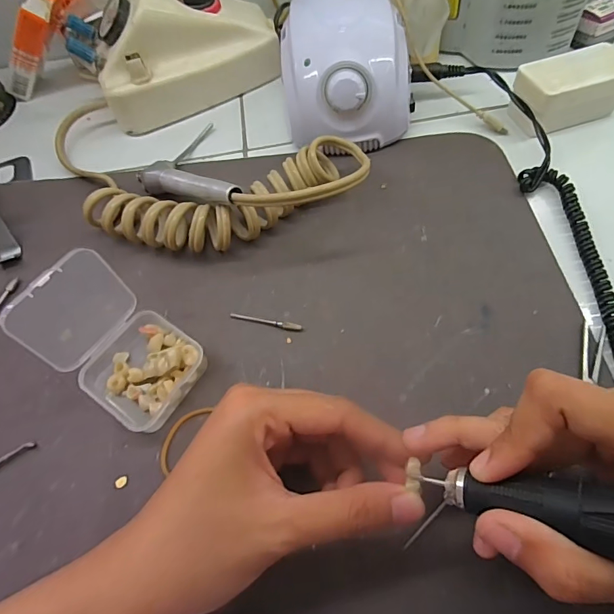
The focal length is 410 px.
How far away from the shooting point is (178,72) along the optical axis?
34.2 cm

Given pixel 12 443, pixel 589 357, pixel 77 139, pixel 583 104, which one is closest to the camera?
pixel 589 357

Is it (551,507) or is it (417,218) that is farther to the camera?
(417,218)

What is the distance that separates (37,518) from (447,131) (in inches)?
14.82

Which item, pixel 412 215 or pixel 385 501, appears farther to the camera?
pixel 412 215

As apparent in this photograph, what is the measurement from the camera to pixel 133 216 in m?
0.280

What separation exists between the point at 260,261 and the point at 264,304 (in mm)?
34

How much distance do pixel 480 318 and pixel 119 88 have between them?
337mm

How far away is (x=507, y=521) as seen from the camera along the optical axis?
0.482 ft

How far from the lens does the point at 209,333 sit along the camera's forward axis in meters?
0.269

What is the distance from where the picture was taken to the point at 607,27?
0.335 m

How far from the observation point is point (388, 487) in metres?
0.181

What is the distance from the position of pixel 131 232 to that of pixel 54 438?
0.431 ft

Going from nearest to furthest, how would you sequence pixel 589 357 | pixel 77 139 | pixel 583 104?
pixel 589 357 → pixel 583 104 → pixel 77 139

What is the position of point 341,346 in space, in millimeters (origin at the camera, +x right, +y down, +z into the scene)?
(22, 23, 257)

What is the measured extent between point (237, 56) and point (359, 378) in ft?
0.992

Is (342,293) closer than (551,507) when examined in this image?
No

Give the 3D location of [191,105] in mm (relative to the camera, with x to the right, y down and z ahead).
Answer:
(-106, -186, 365)

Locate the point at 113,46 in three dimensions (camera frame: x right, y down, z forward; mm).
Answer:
(-165, -223, 337)

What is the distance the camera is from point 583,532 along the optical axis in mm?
139

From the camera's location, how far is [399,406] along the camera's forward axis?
0.238 m

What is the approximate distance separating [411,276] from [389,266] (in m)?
0.017

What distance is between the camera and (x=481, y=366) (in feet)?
0.796
